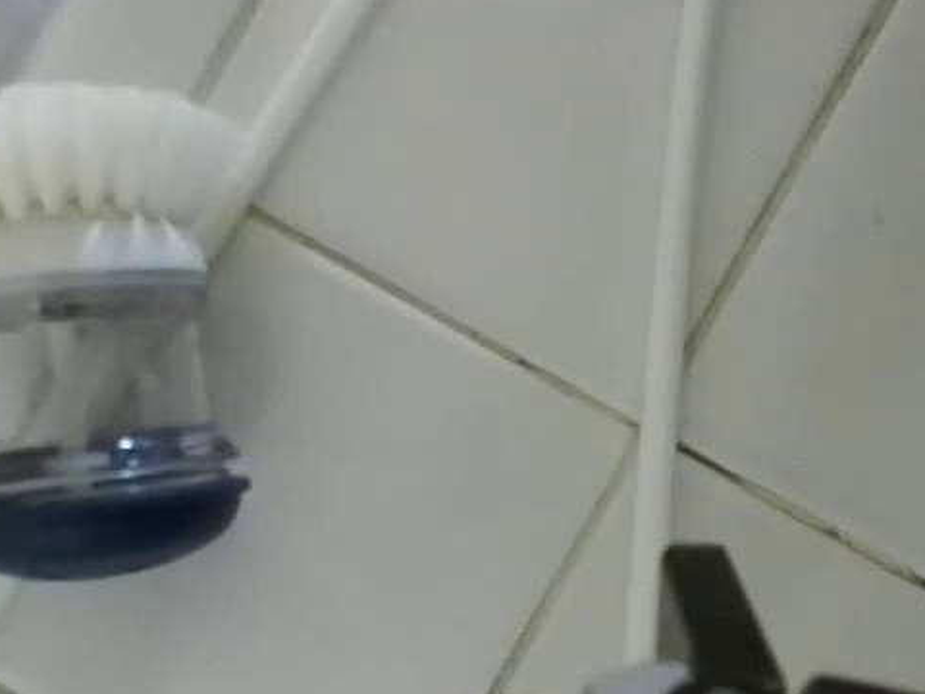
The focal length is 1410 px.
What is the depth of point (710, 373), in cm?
27.1
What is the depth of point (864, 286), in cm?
26.6
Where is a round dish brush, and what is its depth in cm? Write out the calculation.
Position in the image: (35, 189)
Edge pixels: (30, 85), (35, 577)
Size in pixels = √((35 − 30)² + (577 − 85)²) = 492 px
Actual size ≈ 8.1 cm
Depth = focal length × actual size ÷ size in pixels = 1410 × 8.1 ÷ 492 = 23.2 cm
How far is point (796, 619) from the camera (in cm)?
26.8
